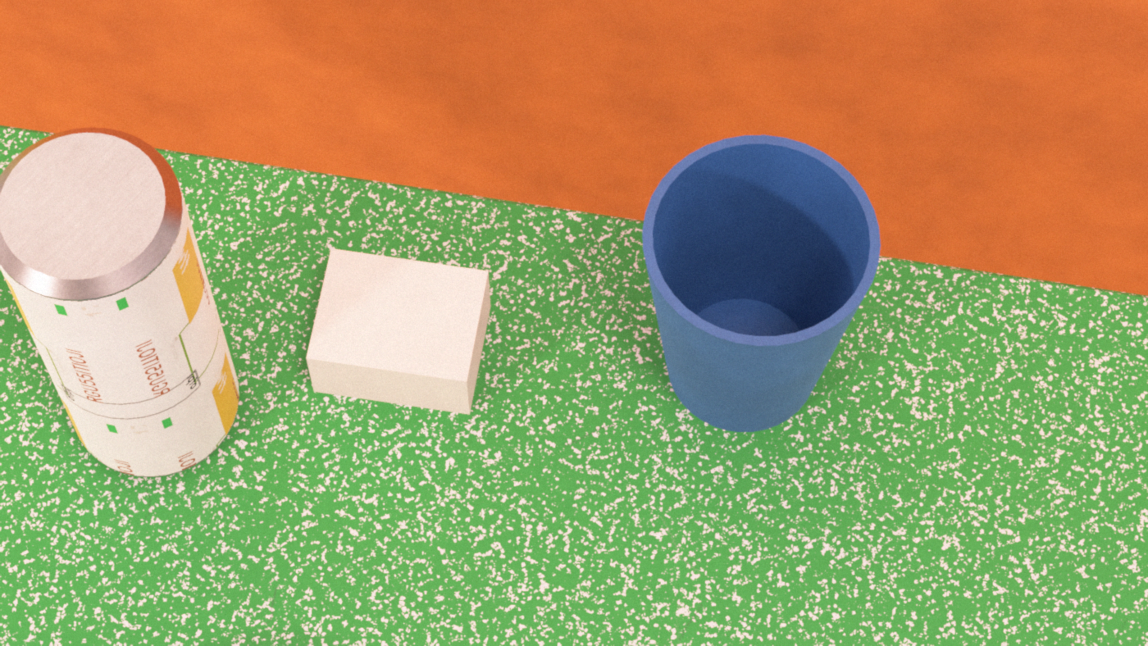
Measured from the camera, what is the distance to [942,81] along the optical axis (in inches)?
42.60

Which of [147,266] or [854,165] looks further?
[854,165]

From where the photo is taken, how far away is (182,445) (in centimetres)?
74.7

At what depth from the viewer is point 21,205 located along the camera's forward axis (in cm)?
65.6

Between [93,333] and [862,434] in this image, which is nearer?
[93,333]

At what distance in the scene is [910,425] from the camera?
77.5 cm

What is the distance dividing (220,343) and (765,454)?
175 millimetres

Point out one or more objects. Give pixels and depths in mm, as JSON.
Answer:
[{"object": "cup", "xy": [756, 275], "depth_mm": 777}, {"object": "can", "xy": [117, 299], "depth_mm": 653}]

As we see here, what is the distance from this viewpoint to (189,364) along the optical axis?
709 millimetres

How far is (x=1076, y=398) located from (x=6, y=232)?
34.0 cm

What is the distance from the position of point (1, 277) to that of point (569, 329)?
187 millimetres

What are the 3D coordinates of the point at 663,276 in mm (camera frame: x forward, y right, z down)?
(737, 27, -14)

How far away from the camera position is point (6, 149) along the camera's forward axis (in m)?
0.817

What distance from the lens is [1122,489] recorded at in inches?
30.13

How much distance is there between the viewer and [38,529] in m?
0.759

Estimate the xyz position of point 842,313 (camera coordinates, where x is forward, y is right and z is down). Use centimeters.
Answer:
(69.5, 7.7, -0.3)

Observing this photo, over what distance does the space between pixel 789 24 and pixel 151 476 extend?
415mm
